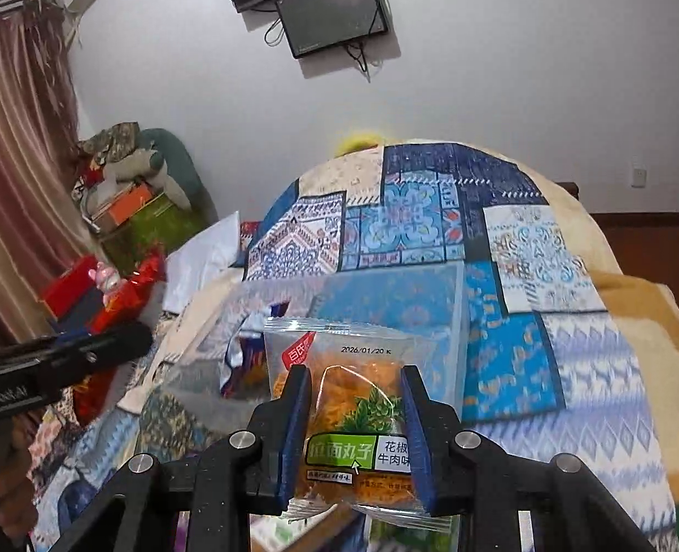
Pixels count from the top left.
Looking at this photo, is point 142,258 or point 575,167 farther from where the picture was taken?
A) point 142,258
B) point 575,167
A)
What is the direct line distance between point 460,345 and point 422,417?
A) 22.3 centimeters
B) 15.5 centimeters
B)
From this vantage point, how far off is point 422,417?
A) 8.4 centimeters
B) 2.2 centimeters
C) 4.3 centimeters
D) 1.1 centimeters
A)
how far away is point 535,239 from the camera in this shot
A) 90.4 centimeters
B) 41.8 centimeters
B)
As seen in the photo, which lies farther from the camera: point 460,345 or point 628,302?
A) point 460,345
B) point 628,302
B)
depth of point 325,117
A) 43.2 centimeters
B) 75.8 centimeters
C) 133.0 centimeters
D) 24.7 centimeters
C)
